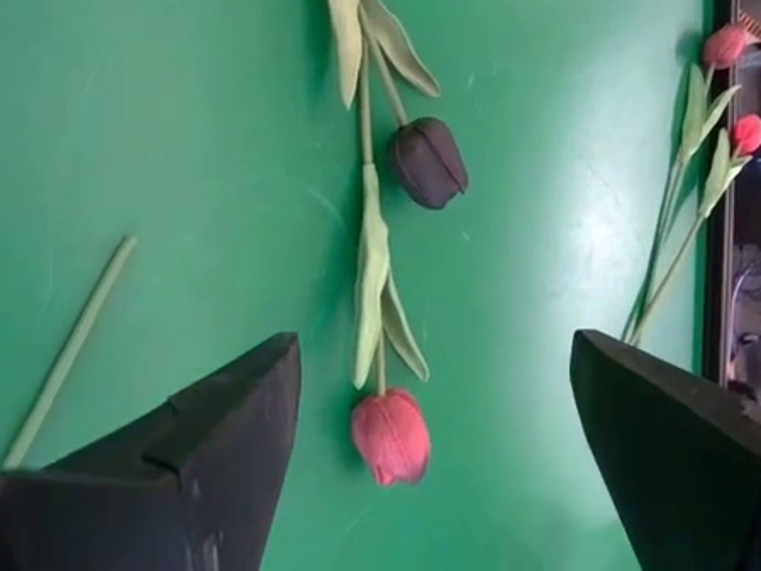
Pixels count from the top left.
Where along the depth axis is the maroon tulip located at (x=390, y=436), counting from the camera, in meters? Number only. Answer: 0.269
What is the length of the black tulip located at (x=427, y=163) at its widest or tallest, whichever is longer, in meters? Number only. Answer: 0.046
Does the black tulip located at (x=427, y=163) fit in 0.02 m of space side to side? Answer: No.
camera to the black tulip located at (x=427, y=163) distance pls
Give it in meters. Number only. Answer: 0.276
